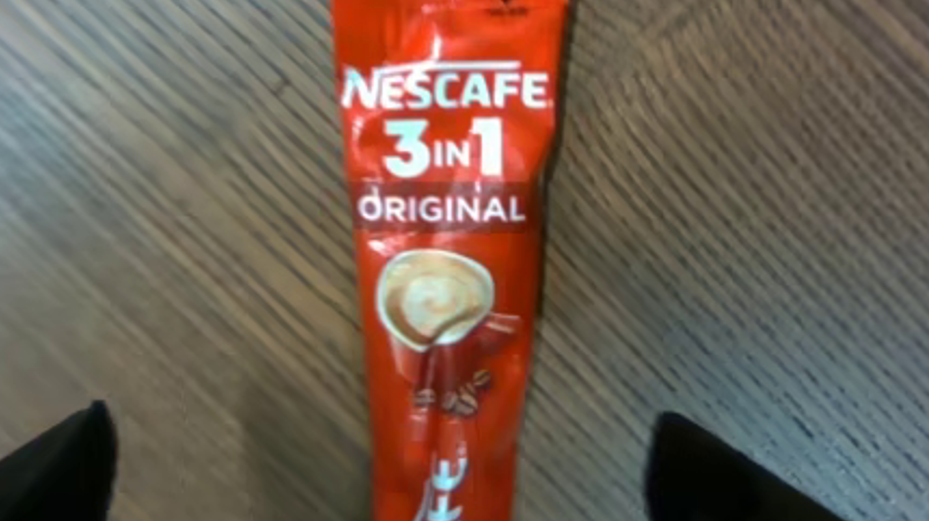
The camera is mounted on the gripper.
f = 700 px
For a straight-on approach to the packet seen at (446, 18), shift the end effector 0.9 cm to the right and 5.1 cm up.
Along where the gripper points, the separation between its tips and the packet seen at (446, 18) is 3.1 cm.
